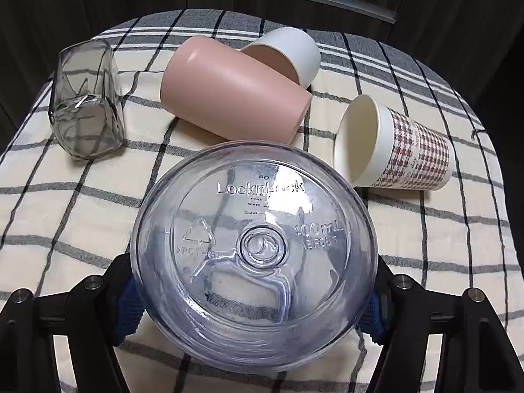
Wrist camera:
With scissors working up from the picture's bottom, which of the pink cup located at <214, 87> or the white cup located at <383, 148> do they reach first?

the white cup

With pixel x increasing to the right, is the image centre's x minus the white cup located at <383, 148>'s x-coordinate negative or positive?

negative

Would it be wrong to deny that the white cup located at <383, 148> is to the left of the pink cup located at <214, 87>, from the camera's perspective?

no

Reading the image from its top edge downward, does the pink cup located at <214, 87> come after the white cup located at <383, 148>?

no

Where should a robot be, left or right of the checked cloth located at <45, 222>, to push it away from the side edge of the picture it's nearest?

left

